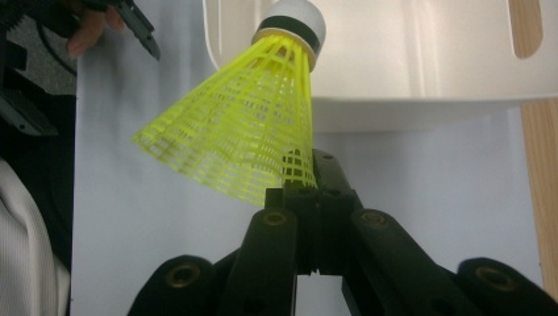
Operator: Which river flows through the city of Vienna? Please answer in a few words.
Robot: The Danube
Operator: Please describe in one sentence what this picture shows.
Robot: A black gripper holds a yellow shuttlecock by its skirt near a white plastic bin on a pale surface.
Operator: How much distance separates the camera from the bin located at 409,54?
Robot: 32.6 centimeters
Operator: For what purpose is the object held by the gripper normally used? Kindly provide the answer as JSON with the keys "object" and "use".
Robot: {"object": "shuttlecock", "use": "being struck back and forth with rackets in badminton"}
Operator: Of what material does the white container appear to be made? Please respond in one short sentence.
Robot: It appears to be made of plastic.
